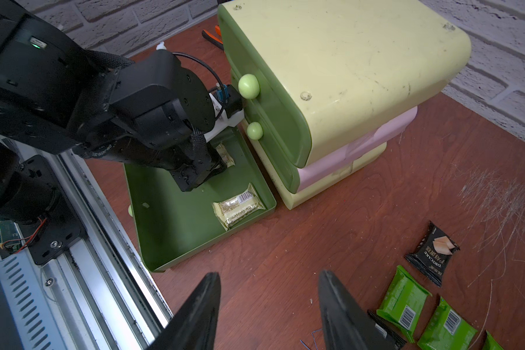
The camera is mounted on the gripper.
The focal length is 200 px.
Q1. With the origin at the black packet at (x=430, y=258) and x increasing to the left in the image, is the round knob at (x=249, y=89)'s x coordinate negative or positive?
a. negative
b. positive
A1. b

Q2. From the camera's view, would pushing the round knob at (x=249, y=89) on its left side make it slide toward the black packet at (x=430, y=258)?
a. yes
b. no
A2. a

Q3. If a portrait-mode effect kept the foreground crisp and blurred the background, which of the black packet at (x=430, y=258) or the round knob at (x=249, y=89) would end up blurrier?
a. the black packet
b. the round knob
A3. a

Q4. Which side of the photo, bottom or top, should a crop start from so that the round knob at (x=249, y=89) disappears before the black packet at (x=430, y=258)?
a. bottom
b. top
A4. b

